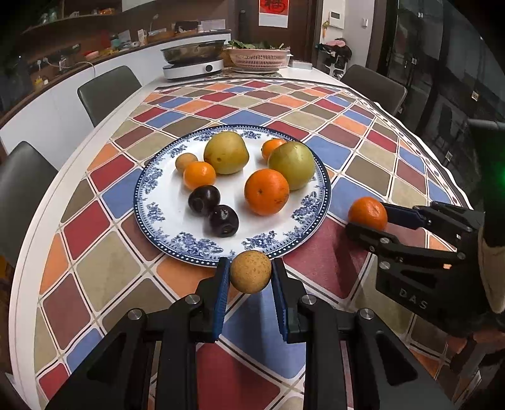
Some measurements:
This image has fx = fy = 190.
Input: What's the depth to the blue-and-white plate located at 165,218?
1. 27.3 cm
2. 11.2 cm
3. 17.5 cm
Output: 3
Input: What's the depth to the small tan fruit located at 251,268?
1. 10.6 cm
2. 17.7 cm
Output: 1
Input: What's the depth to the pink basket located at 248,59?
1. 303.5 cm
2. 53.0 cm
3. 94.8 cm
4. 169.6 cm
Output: 2
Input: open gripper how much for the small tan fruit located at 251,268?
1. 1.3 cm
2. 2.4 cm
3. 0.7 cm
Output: 2
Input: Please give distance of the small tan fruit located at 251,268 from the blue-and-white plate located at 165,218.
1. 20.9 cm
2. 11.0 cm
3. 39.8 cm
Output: 2
